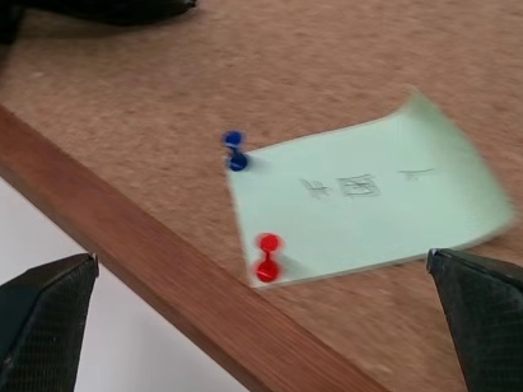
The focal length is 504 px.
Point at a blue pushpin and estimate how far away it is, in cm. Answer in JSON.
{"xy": [236, 149], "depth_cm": 15.8}
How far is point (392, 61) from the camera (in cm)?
18.8
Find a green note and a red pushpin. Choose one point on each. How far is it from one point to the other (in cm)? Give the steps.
Green note: pixel (373, 204), depth: about 14.9 cm
Red pushpin: pixel (266, 259), depth: about 13.8 cm
Gap across the image: about 3.6 cm
Depth gap = 14.9 - 13.8 = 1.1 cm
Straight-line distance = sqrt(gap across the image^2 + depth gap^2) = sqrt(3.6^2 + 1.1^2) = 3.8 cm
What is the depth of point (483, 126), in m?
0.17
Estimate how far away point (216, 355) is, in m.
0.13
